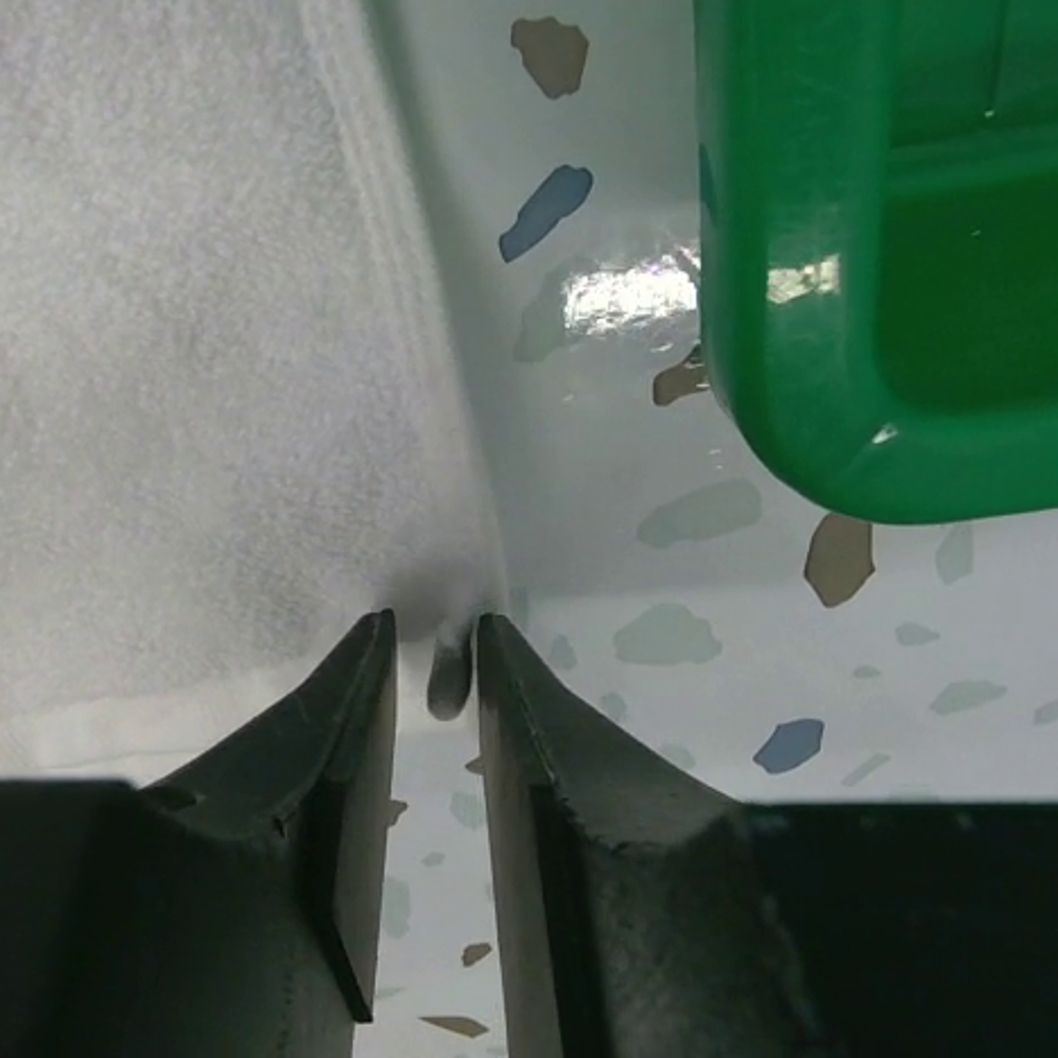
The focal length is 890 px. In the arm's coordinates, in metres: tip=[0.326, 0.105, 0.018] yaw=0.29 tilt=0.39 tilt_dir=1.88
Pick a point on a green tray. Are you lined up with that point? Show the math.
Green tray: at (925, 141)
Spot straight below the gripper: (435, 611)
Gap right in the image ≈ 0.066 m
Gap up in the image ≈ 0.077 m
Image right, in the arm's axes = (cos(yaw), sin(yaw)) = (cos(0.29), sin(0.29)) = (0.958, 0.286)
Image up, in the arm's axes = (-sin(yaw), cos(yaw)) = (-0.286, 0.958)
Move = gap right × image right + gap up × image up = 0.066 × (0.958, 0.286) + 0.077 × (-0.286, 0.958) = (0.041, 0.093) m
Goal = tip + move = (0.326, 0.105) + (0.041, 0.093) = (0.367, 0.198) m
Distance to move = √(0.041² + 0.093²) = 0.102 m
Lined up (within 0.02 m)? 0.102 ≥ 0.02, so no
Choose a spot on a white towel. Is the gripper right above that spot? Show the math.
White towel: at (87, 419)
Spot straight below the gripper: (435, 611)
Gap right in the image ≈ -0.054 m
Gap up in the image ≈ 0.037 m
Image right, in the arm's axes = (cos(yaw), sin(yaw)) = (cos(0.29), sin(0.29)) = (0.958, 0.286)
Image up, in the arm's axes = (-sin(yaw), cos(yaw)) = (-0.286, 0.958)
Move = gap right × image right + gap up × image up = -0.054 × (0.958, 0.286) + 0.037 × (-0.286, 0.958) = (-0.062, 0.020) m
Goal = tip + move = (0.326, 0.105) + (-0.062, 0.020) = (0.264, 0.125) m
Distance to move = √((-0.062)² + 0.020²) = 0.065 m
Lined up (within 0.02 m)? 0.065 ≥ 0.02, so no
